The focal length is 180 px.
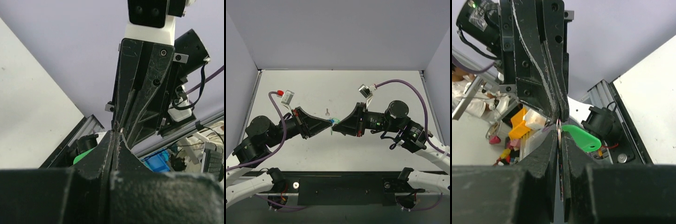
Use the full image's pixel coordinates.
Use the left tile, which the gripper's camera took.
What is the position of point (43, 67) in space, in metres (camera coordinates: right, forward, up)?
(-0.315, 0.863, 0.203)

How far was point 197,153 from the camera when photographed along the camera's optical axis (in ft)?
2.727

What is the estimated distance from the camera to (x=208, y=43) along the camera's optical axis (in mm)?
629

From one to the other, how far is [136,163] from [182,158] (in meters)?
1.598

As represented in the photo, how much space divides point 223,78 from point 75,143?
604 mm

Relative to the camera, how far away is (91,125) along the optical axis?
0.854 meters

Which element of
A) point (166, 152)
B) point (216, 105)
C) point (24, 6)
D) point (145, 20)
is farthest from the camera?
point (166, 152)

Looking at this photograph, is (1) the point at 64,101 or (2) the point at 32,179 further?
(1) the point at 64,101

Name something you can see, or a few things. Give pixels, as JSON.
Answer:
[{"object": "keyring", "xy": [122, 131]}]

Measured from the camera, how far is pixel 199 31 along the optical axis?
24.48 inches

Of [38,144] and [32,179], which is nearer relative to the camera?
[32,179]

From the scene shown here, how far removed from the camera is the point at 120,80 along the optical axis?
0.191 m

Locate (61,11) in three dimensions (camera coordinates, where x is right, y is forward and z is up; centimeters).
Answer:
(-20.2, 74.2, 40.3)

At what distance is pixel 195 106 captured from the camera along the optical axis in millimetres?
733

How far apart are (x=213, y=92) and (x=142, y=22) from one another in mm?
608

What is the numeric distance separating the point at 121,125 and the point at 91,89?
699mm

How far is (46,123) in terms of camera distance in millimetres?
661

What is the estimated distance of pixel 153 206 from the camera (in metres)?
0.029
